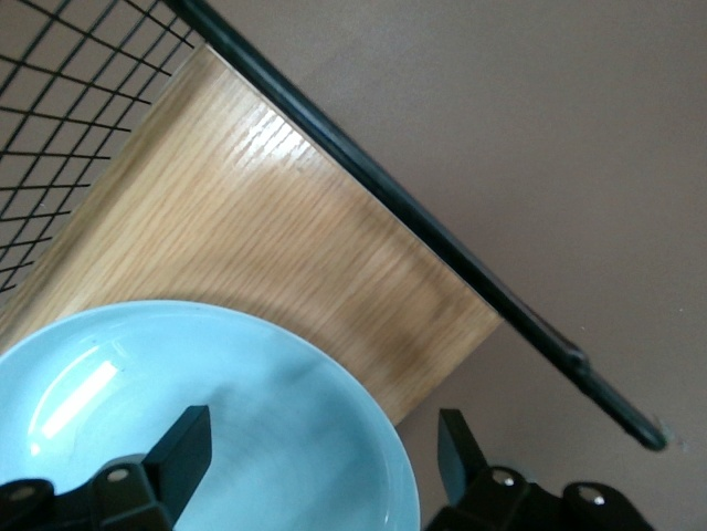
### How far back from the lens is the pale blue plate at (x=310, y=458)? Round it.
18 cm

